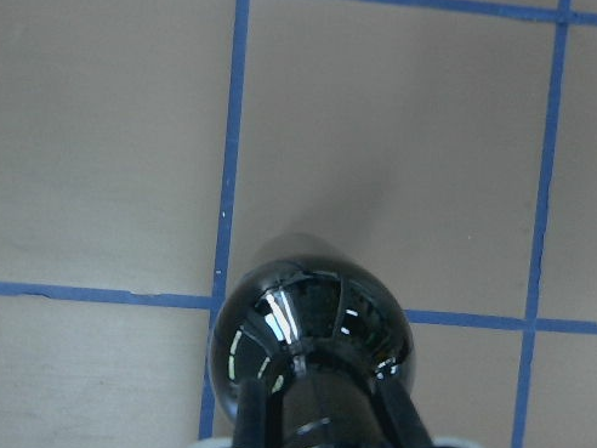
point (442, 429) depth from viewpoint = 0.439 m
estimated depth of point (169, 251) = 0.411 m
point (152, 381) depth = 0.415 m
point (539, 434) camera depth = 0.448 m
